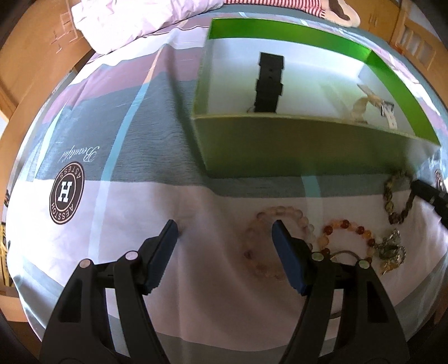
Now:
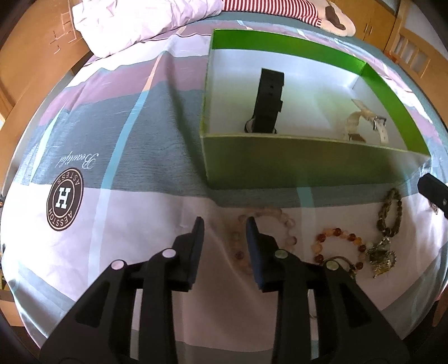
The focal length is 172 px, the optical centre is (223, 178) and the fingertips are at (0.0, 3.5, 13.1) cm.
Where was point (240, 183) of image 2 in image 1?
[240, 171]
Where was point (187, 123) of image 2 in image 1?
[186, 112]
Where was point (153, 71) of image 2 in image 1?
[154, 64]
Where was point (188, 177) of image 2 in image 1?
[185, 165]
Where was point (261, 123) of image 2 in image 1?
[262, 107]
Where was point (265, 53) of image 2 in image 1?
[267, 41]
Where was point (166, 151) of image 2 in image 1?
[165, 141]
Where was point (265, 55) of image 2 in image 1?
[267, 42]
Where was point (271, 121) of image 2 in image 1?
[272, 105]
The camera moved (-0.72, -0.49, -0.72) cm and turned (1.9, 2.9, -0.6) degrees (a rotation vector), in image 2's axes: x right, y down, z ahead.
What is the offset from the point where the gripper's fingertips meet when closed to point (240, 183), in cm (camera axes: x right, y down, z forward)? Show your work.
In image 1: (240, 171)
Lens distortion: small
Without the rotation = (240, 171) rotated by (-1.9, -2.9, 0.6) degrees = (231, 177)
Disparity in x = 231 - 240 = -9 px, too small to triangulate
Depth by eye ≈ 13.7 cm
Right of the camera = (x - centre x) × depth / focal length = (240 - 223) × 13.7 / 172 = 1.4 cm
Down from the camera = (y - centre y) × depth / focal length = (183 - 178) × 13.7 / 172 = 0.4 cm
From the fingertips = (right, down, depth) - fingertips = (1.4, 0.4, 13.7) - (0.0, 3.5, 13.1) = (1.4, -3.1, 0.6) cm
Between the fingers? no
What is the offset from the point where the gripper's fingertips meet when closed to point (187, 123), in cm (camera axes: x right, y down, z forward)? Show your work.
In image 1: (186, 112)
Lens distortion: small
Without the rotation = (186, 112) rotated by (-1.9, -2.9, 0.6) degrees = (178, 117)
Disparity in x = 178 - 187 = -9 px, too small to triangulate
Depth by eye ≈ 17.9 cm
Right of the camera ≈ -4.0 cm
Down from the camera ≈ -6.0 cm
From the fingertips = (right, down, depth) - fingertips = (-4.0, -6.0, 17.9) - (0.0, 3.5, 13.1) = (-4.0, -9.5, 4.8) cm
Between the fingers? no
